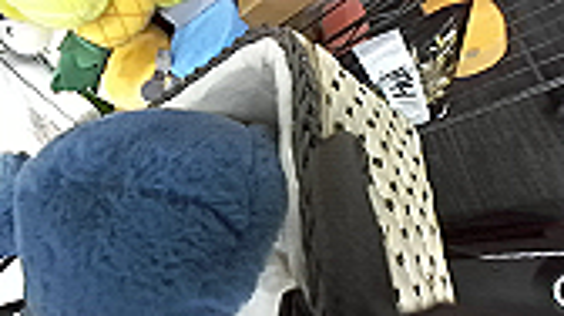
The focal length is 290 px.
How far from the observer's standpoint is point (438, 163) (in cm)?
71.7

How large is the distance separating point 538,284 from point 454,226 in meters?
0.17

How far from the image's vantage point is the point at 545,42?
2.020ft

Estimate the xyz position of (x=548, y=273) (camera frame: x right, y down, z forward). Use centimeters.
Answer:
(51.5, 21.2, 54.3)

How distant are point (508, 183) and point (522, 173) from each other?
3.1cm

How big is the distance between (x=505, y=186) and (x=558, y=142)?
0.12m

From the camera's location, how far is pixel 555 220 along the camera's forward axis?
0.56m

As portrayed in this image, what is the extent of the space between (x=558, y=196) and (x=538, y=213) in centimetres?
4.6

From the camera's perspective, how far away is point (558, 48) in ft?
1.98

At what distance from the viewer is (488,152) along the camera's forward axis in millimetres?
653

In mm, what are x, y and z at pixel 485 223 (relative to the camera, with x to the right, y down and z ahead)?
(462, 137, 636)

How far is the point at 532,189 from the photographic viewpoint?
23.40 inches

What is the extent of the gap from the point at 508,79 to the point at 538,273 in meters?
0.41

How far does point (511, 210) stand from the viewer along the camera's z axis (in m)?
0.61

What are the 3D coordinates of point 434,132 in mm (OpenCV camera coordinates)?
(404, -70, 734)

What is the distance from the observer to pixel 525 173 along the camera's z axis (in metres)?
0.60

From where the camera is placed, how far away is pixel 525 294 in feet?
1.85

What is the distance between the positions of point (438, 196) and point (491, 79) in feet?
0.97
